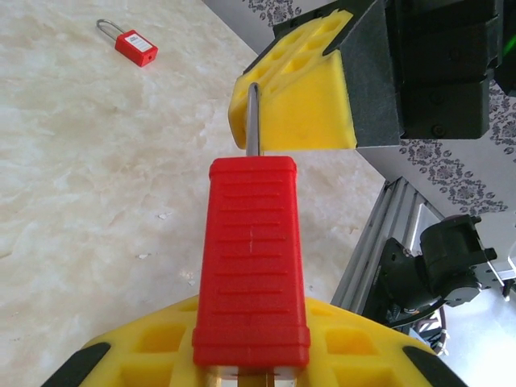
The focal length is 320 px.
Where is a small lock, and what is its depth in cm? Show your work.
Location: (131, 44)
Endpoints: (98, 20), (152, 60)
Apparent span = √((152 - 98)² + (60 - 20)²) = 67 px
True span ≈ 9.9 cm
Depth = focal length × true span / apparent span = 320 × 9.9 / 67 = 47.3 cm
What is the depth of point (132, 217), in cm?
32.4
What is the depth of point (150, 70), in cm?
46.1
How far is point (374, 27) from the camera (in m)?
0.114
